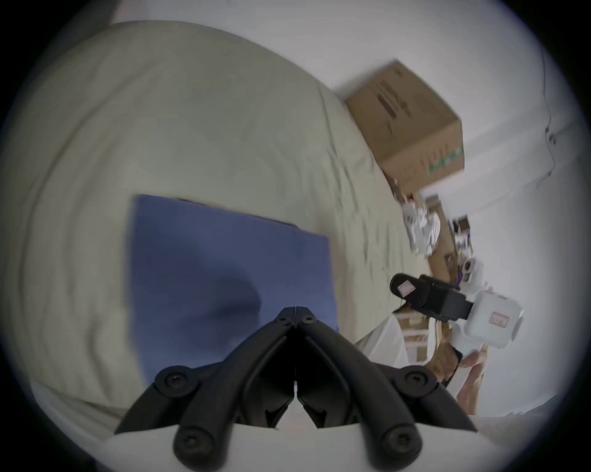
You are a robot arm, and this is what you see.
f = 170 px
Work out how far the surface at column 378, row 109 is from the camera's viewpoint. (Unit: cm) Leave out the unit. 73.7
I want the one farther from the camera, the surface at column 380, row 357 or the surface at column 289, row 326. surface at column 380, row 357
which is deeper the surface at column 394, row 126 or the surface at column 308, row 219 surface at column 394, row 126
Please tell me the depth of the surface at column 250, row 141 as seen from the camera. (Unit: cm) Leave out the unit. 24.6
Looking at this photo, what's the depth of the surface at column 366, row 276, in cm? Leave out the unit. 34.2
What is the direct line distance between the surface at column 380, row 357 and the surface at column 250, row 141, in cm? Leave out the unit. 48.3
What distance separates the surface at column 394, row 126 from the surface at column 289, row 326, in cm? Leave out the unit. 98.2
